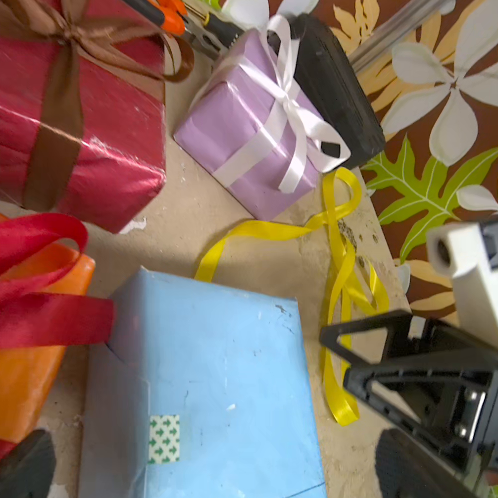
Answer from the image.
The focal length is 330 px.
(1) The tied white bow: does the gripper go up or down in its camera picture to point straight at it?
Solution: Needs to go up.
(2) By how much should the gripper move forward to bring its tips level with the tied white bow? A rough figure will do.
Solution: About 0.30 metres along the axis.
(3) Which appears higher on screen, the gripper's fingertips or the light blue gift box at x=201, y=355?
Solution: In the 2D image, the light blue gift box at x=201, y=355 appears higher than the gripper's fingertips.
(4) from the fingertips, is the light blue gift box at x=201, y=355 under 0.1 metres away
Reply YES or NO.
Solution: YES
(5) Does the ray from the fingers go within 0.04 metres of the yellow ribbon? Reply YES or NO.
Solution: NO
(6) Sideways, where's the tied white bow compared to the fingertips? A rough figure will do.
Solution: Just about 0.09 metres right.
